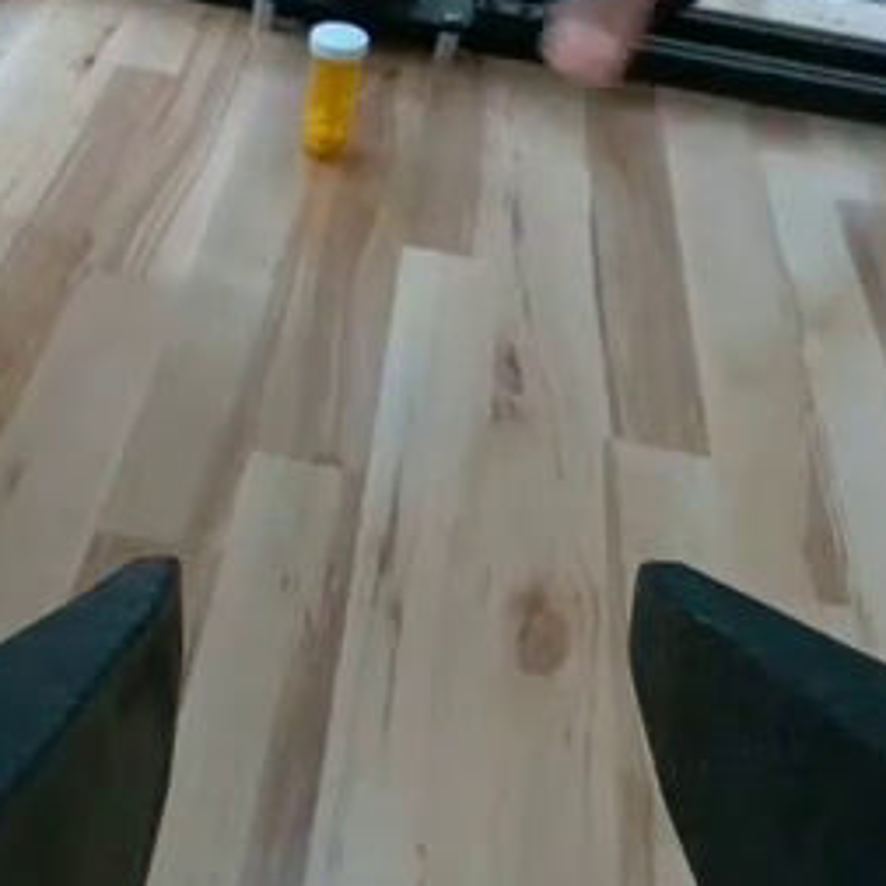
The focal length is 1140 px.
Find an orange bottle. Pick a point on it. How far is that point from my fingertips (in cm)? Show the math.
Where the fingertips would meet: pixel (431, 617), depth: about 11.0 cm
Orange bottle: pixel (334, 92), depth: about 53.6 cm
Forward = object depth - fingertip depth = 53.6 - 11.0 = 42.6 cm
Right of the fingertips: about -0.6 cm
Down from the fingertips: about -17.3 cm
Straight-line distance = sqrt(forward^2 + right^2 + down^2) = sqrt(42.6^2 + (-0.6)^2 + (-17.3)^2) = 46.0 cm
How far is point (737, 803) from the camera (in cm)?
8.6
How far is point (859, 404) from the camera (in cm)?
47.5
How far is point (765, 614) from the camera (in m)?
0.09
